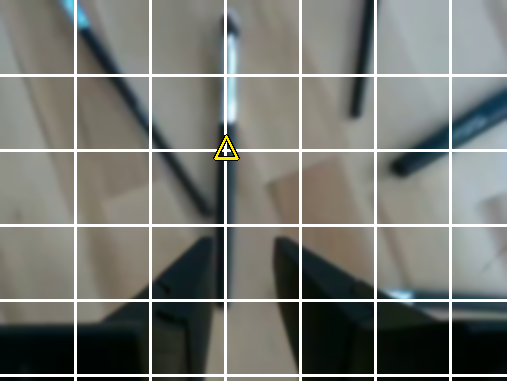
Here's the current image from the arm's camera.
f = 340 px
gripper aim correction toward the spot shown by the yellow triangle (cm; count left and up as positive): [0.6, 1.9]
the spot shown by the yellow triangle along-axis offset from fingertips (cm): 5.6
